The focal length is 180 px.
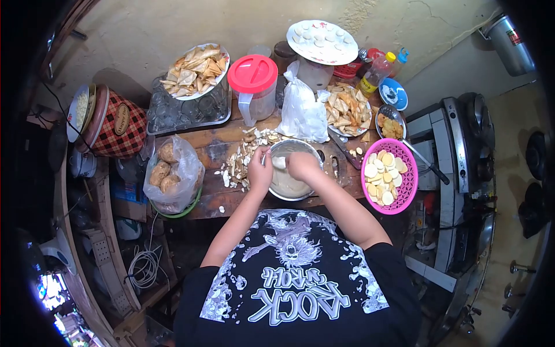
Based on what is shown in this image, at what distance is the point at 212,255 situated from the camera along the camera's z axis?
33.8 cm

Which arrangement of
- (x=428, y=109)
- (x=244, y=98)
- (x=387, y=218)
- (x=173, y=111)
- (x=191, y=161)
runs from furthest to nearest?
1. (x=387, y=218)
2. (x=428, y=109)
3. (x=173, y=111)
4. (x=191, y=161)
5. (x=244, y=98)

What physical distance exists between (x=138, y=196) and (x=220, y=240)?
1104 millimetres

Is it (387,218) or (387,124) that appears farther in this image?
(387,218)

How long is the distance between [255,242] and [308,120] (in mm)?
424

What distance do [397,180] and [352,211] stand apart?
400 mm

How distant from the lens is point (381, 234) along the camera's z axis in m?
0.33

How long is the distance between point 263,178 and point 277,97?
0.32m

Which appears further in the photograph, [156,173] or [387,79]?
[387,79]

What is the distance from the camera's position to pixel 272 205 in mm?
630

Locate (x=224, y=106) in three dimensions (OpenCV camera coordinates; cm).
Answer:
(-22.9, -25.7, 60.9)

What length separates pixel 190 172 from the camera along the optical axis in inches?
17.43

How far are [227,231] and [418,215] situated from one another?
6.167 feet

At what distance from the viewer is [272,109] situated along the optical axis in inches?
23.24

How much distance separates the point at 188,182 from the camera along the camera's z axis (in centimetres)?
43.2

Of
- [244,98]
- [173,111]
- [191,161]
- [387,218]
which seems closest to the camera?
[244,98]

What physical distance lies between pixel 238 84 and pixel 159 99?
16.40 inches

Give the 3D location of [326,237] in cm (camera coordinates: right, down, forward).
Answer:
(7.3, 11.0, 29.4)

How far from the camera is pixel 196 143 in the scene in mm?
611

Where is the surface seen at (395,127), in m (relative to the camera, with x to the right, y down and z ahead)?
(0.415, -0.178, 0.558)

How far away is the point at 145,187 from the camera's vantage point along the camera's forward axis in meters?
0.43

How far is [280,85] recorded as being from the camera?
58.0cm

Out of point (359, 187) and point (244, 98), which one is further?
point (359, 187)
